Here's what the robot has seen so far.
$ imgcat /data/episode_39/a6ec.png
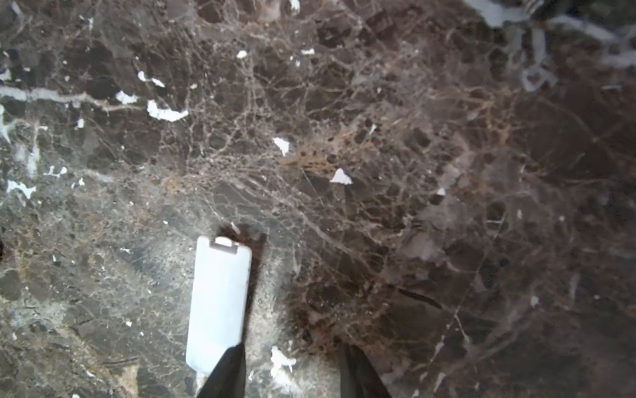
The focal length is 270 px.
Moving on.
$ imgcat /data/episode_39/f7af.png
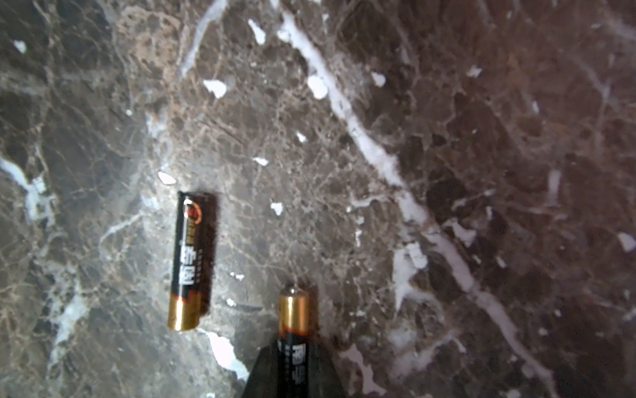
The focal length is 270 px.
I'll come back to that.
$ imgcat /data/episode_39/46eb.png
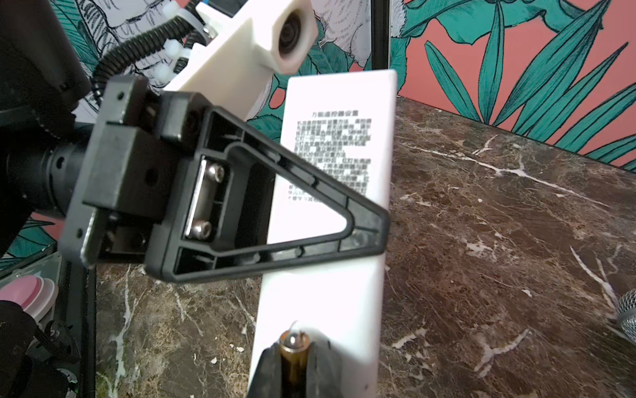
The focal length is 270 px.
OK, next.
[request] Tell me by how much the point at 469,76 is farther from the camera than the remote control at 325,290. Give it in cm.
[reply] 47
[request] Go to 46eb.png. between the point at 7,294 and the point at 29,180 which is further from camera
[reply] point at 7,294
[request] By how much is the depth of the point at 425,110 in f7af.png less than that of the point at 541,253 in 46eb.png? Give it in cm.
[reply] 25
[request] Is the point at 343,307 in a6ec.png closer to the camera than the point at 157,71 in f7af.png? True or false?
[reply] false
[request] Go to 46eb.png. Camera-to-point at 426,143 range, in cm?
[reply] 53
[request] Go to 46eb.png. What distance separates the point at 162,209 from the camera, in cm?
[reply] 10
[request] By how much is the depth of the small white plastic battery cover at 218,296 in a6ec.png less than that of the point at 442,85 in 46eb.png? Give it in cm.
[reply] 51
